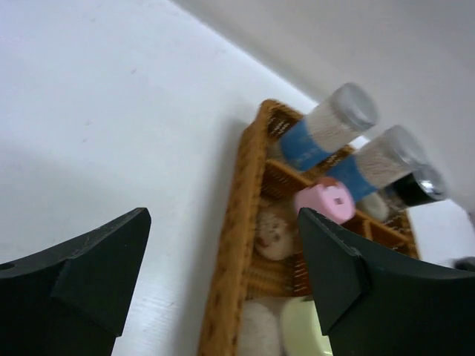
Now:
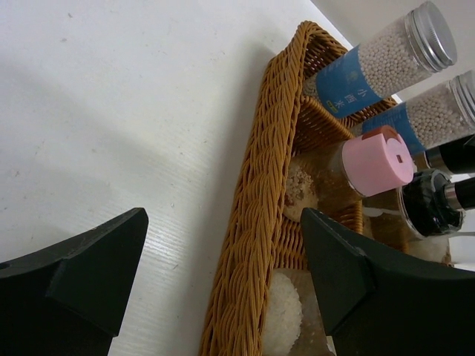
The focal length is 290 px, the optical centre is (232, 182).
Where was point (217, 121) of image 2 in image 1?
[202, 184]
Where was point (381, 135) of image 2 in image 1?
[319, 185]
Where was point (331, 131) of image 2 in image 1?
[294, 183]
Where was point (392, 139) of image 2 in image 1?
[331, 187]
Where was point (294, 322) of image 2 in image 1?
[274, 344]
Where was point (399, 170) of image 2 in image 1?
[338, 210]
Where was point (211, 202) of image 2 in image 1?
[199, 249]
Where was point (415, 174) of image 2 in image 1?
[363, 211]
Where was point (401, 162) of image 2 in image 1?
[340, 203]
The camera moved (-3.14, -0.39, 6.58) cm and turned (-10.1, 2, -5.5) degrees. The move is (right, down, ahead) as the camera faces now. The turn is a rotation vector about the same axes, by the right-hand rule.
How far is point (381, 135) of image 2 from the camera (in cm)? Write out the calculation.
In image 1: (319, 185)
Lens distortion: small
Without the rotation = (319, 185) rotated by (10.1, -2, 5.5) degrees = (311, 142)
Parallax in x = 311 - 381 = -70 px
Pixels from centre = 311 - 232 = 79 px
Depth = (focal length * move right - pixels from centre * move ahead) / parallax = (290 * (-3.14) - 79 * 6.58) / (-70) = (-910.6 - 519.82) / (-70) = -1430.42 / (-70) = 20.4 cm
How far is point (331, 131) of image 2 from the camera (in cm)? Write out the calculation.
In image 1: (294, 183)
Lens distortion: small
Without the rotation = (294, 183) rotated by (10.1, -2, 5.5) degrees = (286, 137)
Parallax in x = 286 - 331 = -45 px
Pixels from centre = 286 - 232 = 54 px
Depth = (focal length * move right - pixels from centre * move ahead) / parallax = (290 * (-3.14) - 54 * 6.58) / (-45) = (-910.6 - 355.32) / (-45) = -1265.92 / (-45) = 28.1 cm
